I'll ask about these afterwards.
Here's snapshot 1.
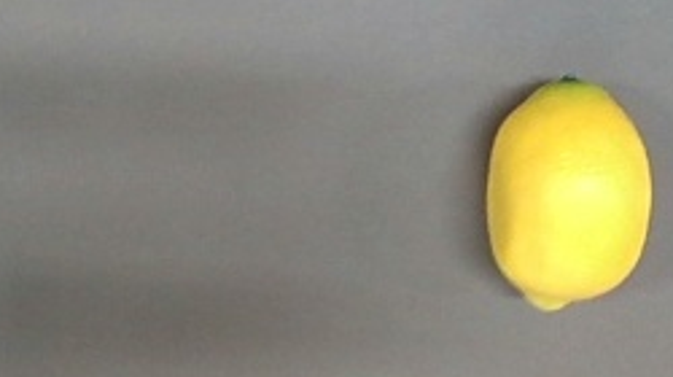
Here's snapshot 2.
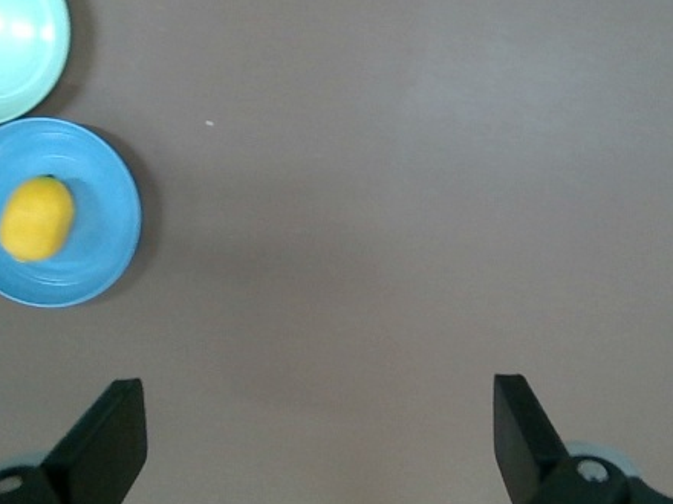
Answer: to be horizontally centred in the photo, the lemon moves right.
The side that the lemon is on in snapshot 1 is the right.
